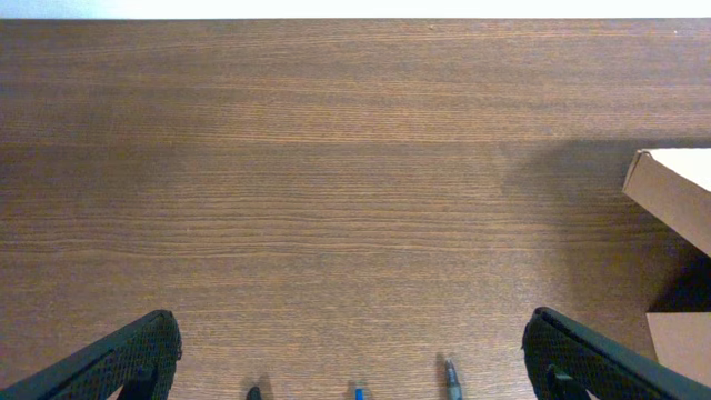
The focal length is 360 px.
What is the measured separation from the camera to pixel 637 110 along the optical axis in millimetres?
359

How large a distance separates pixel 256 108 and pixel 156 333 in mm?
297

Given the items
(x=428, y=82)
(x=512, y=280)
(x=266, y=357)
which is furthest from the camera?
(x=428, y=82)

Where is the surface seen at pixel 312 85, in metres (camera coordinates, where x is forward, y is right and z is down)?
(0.362, -0.044, -0.116)

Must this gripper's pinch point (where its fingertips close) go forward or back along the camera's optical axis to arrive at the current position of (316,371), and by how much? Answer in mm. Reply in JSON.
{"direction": "forward", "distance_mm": 184}

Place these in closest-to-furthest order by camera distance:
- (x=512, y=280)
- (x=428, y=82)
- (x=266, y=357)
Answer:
(x=266, y=357), (x=512, y=280), (x=428, y=82)

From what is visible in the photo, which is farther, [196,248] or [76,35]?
[76,35]

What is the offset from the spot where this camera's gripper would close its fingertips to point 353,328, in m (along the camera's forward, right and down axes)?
(0.195, -0.002, 0.069)

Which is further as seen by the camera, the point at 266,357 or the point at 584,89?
the point at 584,89

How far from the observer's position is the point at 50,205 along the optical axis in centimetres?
31.8

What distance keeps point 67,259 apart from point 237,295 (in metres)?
0.150

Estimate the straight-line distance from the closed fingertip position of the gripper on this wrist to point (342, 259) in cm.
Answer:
21.3

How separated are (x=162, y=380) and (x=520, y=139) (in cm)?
34.6

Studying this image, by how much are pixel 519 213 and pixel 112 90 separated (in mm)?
409

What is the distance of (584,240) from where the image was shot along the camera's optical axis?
316mm

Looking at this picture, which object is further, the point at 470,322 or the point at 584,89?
the point at 584,89

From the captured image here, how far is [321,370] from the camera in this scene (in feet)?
0.918

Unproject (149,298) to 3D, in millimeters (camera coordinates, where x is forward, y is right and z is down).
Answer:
(294, -171, 80)

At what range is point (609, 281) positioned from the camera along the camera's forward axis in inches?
12.01

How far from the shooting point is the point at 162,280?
11.77 inches

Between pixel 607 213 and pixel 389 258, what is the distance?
20.3 cm

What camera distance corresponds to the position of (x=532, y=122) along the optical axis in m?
0.352

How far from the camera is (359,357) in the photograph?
283 millimetres

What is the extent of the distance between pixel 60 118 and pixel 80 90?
3.4 centimetres

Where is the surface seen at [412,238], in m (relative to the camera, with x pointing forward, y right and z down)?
(0.314, 0.048, 0.033)

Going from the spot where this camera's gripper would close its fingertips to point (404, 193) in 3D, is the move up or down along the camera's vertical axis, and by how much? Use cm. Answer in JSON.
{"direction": "up", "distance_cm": 4.0}

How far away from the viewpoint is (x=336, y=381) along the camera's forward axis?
277mm
